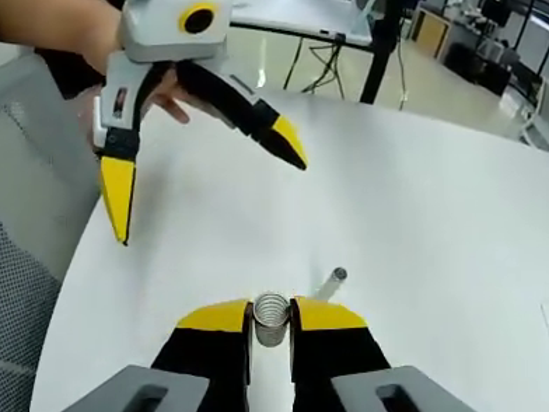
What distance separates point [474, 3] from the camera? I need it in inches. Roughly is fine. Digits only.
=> 146
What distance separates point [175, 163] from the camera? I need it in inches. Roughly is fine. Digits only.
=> 14
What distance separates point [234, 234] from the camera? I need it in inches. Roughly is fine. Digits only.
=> 12
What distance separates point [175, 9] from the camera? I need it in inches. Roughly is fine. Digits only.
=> 6
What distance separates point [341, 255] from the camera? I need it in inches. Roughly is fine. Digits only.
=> 12
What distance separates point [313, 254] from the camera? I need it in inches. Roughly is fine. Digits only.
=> 12
